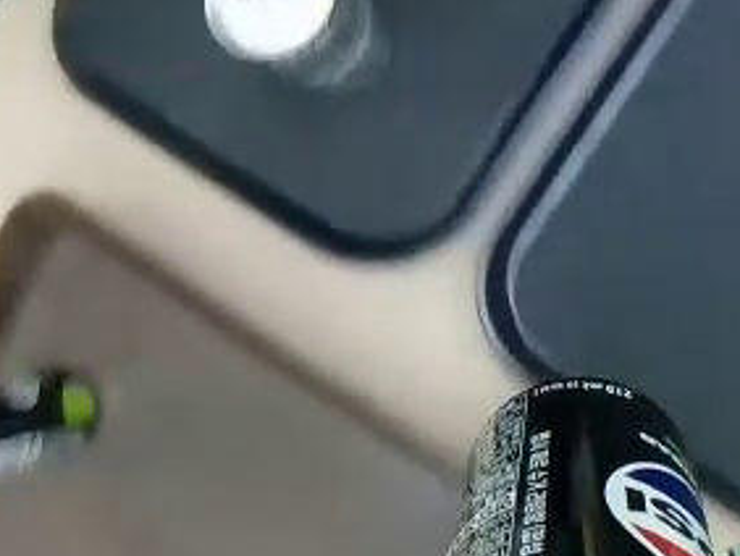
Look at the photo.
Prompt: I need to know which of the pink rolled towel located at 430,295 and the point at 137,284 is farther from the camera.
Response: not visible

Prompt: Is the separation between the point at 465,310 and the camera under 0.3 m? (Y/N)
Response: N

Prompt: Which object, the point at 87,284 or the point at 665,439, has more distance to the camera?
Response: point at 87,284

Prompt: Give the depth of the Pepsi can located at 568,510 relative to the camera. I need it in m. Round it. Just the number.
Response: 0.14

